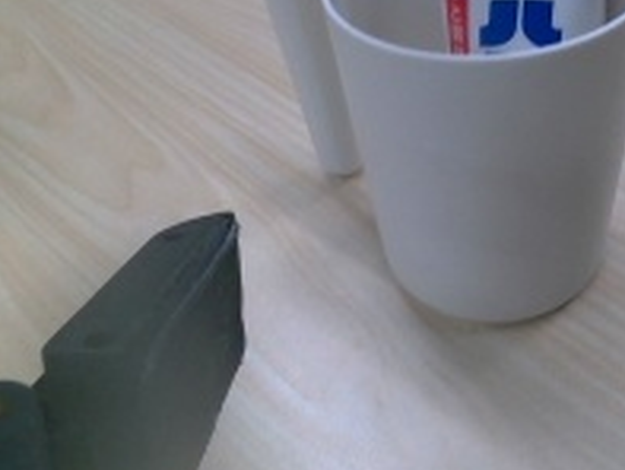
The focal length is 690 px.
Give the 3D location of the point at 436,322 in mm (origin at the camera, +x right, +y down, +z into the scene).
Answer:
(38, 26, 206)

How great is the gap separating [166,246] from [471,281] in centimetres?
11.2

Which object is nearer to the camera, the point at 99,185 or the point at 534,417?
the point at 534,417

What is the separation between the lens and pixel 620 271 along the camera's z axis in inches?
7.97

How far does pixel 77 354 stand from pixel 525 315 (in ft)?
0.493

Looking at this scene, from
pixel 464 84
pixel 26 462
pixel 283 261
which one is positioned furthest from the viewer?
pixel 283 261

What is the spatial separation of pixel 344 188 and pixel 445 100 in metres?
0.117

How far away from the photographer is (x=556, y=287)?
0.187m

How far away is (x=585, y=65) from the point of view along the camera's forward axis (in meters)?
0.130

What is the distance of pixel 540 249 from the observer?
0.172 m

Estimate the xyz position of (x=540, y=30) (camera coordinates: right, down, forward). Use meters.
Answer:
(0.050, -0.045, 0.144)

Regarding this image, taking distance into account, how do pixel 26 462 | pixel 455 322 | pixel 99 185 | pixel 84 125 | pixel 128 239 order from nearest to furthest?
1. pixel 26 462
2. pixel 455 322
3. pixel 128 239
4. pixel 99 185
5. pixel 84 125

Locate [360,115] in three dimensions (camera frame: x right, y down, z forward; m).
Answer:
(0.012, -0.029, 0.165)

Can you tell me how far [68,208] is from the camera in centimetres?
27.8

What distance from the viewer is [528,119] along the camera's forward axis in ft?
0.452

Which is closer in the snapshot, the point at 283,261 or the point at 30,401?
the point at 30,401

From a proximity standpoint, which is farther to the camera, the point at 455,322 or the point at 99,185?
the point at 99,185

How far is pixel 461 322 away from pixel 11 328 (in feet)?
0.483

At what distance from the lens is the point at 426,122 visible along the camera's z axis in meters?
0.145

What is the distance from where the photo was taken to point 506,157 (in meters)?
0.147

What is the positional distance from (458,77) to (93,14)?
0.997 feet

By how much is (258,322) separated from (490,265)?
0.259ft

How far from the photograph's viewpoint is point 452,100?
0.449 feet
